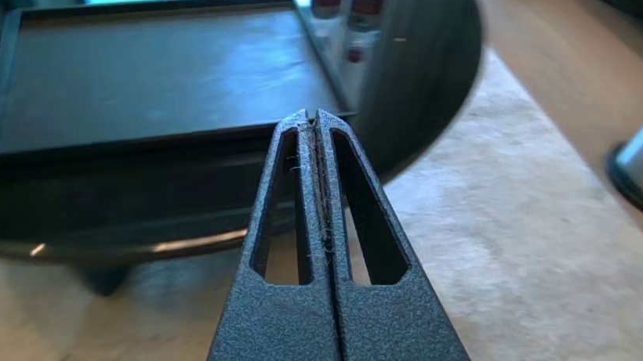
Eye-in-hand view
> Using depth, how far is the spot at 312,34 from the spot at 631,156?
890 mm
> Seen from the camera, which is farther off, the spot at 115,102 or the spot at 513,156?
The spot at 513,156
> Is the spot at 631,156 or is the spot at 128,5 the farther one from the camera?
The spot at 631,156
> Taking depth into account, what's the distance between the spot at 118,194 and the spot at 513,156?
953 mm
> How much farther from the viewer is the spot at 565,317 than the spot at 312,34?
306 mm
> How far off is the spot at 128,5 from the spot at 115,102?
175 mm
> depth of the spot at 118,194
463 mm
